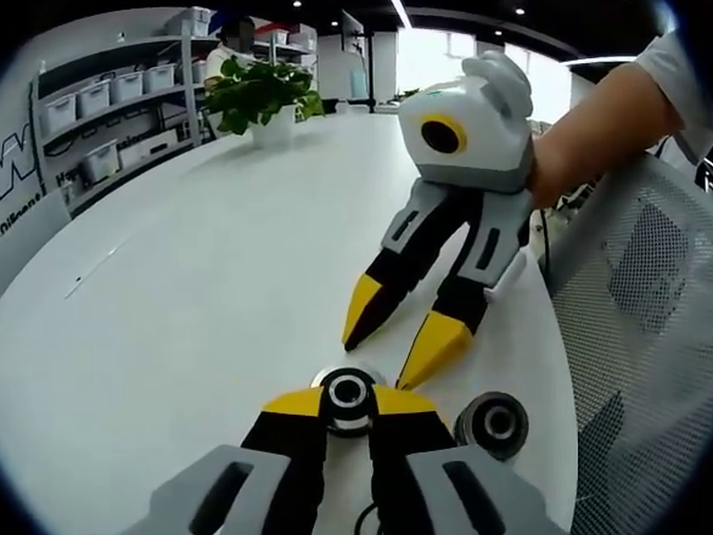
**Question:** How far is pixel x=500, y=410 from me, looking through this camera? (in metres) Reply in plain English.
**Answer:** The depth at pixel x=500, y=410 is 0.108 meters.

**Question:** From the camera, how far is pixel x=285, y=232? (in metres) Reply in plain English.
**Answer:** From where the picture was taken, pixel x=285, y=232 is about 0.286 meters away.

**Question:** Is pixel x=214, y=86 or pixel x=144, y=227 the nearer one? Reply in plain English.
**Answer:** Of the two, pixel x=214, y=86 and pixel x=144, y=227, the one nearest the camera is pixel x=144, y=227.

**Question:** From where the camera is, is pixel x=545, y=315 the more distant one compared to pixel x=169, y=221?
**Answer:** No.

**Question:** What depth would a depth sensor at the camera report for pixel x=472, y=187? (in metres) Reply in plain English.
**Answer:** Seen from the camera, pixel x=472, y=187 lies at a depth of 0.148 meters.

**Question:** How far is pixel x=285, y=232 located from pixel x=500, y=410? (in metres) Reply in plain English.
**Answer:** The segment joining pixel x=285, y=232 and pixel x=500, y=410 has a length of 0.266 meters.

